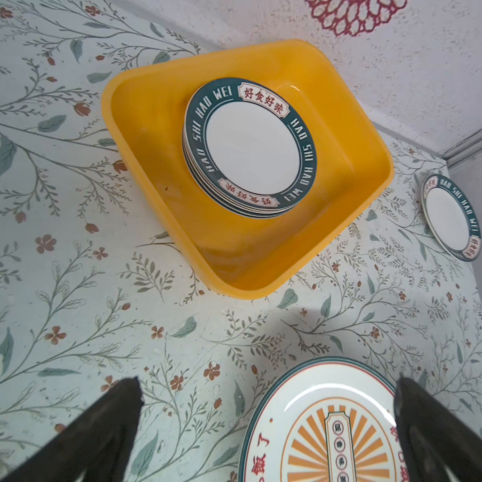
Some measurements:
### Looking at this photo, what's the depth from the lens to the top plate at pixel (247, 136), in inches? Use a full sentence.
In camera coordinates, the top plate at pixel (247, 136) has a depth of 14.0 in.

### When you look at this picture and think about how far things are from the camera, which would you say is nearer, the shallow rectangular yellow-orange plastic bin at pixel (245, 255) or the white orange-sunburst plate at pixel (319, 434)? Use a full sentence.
Looking at the shallow rectangular yellow-orange plastic bin at pixel (245, 255) and the white orange-sunburst plate at pixel (319, 434), the camera sits closer to the white orange-sunburst plate.

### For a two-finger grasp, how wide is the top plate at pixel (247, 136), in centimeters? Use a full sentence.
For the top plate at pixel (247, 136), the width is 17.6 cm.

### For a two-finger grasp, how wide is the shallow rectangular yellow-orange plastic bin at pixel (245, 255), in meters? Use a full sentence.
The width of the shallow rectangular yellow-orange plastic bin at pixel (245, 255) is 0.250 m.

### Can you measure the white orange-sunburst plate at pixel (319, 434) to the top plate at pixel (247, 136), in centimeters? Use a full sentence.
The actual distance between the white orange-sunburst plate at pixel (319, 434) and the top plate at pixel (247, 136) is close to 32.6 cm.

